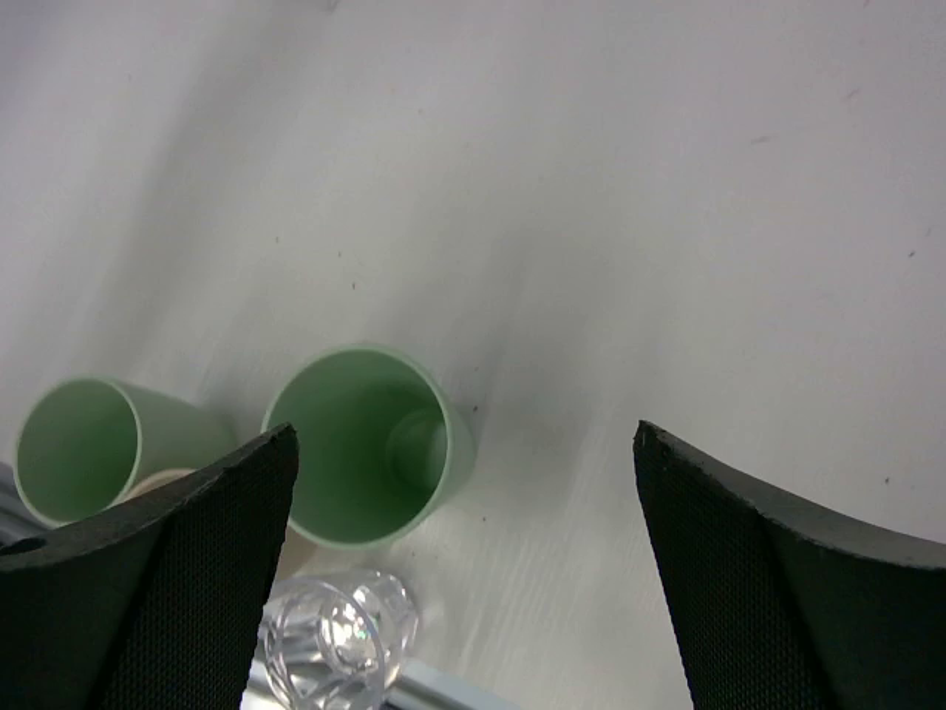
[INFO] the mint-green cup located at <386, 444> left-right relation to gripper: left
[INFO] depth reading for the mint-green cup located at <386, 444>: 14.5 inches
